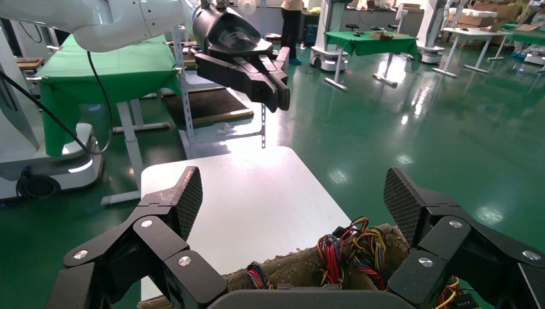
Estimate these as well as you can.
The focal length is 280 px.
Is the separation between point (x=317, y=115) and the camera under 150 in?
yes
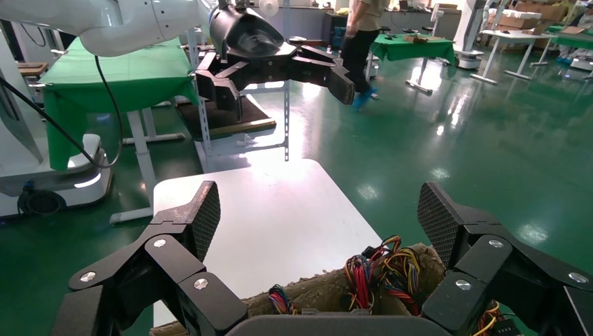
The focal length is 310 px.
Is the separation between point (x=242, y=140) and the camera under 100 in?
yes
